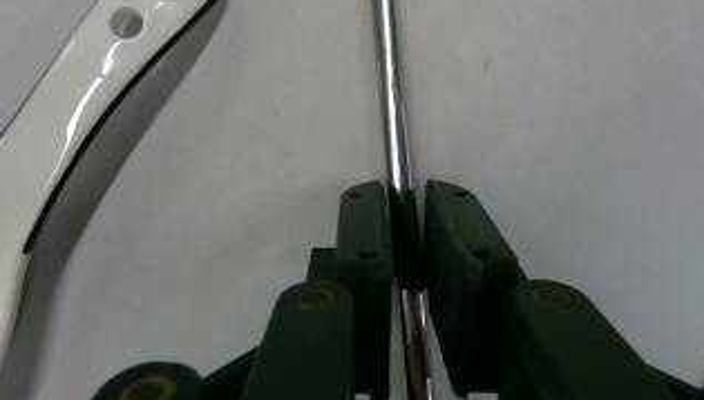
- Tell me how far into the scene the white spoon at (25,211) sits, measured from the camera. Measure in metres. Format: JSON
- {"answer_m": 0.100}
- From where this photo was taken, how far away is the metal chopstick at (389,88) in metres? Format: JSON
- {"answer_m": 0.105}
- What's the distance between the white spoon at (25,211) and the metal chopstick at (389,88) in metres? Format: JSON
- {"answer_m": 0.079}
- At what distance from the camera does the spot at (106,367) appear in metres? Format: JSON
- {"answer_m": 0.114}
- the depth at the spot at (662,269) in metres? Format: JSON
- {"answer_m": 0.110}
- is the spot at (609,298) further away than 0.2 meters from cam
Format: JSON
- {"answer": false}
- Which one is less deep in the scene, the spot at (132,264) or the spot at (448,307)? Format: JSON
- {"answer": "spot at (448,307)"}
- Find the depth of the spot at (202,358). Measure in metres. Format: JSON
- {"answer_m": 0.113}
